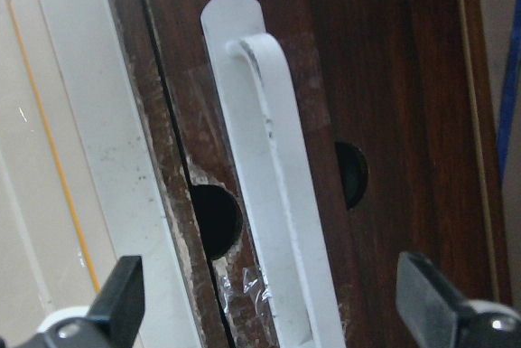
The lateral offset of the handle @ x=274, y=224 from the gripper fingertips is 5mm right.
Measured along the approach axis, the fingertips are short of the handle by 43mm.
